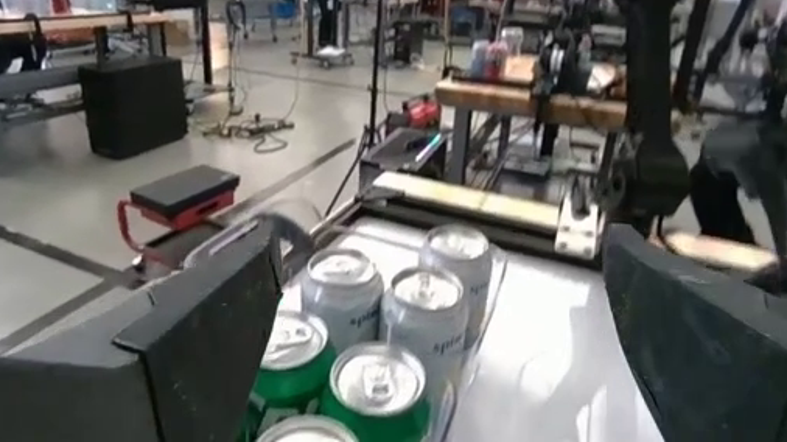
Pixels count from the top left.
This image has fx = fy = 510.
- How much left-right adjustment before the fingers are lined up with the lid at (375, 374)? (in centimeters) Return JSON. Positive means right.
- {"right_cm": -2.4}
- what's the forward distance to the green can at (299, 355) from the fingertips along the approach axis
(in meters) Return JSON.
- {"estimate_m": 0.143}
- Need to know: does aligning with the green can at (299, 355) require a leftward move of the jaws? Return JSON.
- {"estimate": true}
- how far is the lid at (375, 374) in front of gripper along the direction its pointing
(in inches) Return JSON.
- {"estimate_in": 5.2}
